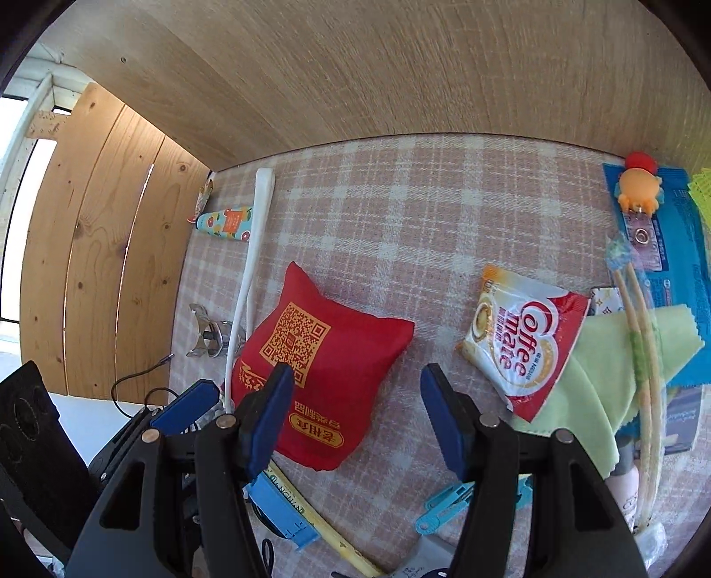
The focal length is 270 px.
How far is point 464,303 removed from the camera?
0.451 ft

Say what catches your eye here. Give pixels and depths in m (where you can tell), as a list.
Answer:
- pale green cloth (622,383)
- light blue plastic clothespin (445,507): 0.103 m
- pink plaid tabletop (422,214): 0.156 m
- red-and-white Coffee-mate sachet (520,343): 0.112 m

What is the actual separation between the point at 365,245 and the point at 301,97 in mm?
121

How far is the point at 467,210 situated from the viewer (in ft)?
0.464

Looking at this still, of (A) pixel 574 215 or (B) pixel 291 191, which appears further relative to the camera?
(B) pixel 291 191

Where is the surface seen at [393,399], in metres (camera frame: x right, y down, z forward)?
(0.022, 0.060, 0.151)

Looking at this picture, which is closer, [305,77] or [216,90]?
[305,77]

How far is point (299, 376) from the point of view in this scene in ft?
0.419

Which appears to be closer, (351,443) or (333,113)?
(351,443)

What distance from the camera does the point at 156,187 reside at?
0.279 m

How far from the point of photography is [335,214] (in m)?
0.191

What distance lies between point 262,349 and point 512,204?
0.525ft

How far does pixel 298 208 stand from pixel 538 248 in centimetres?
17.7

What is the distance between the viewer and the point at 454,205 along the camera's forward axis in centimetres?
14.6

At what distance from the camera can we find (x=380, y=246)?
16.9cm

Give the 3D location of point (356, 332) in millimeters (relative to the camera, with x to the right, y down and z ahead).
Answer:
(0, 17, 129)

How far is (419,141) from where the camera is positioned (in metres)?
0.162

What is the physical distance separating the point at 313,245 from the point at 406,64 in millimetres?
140
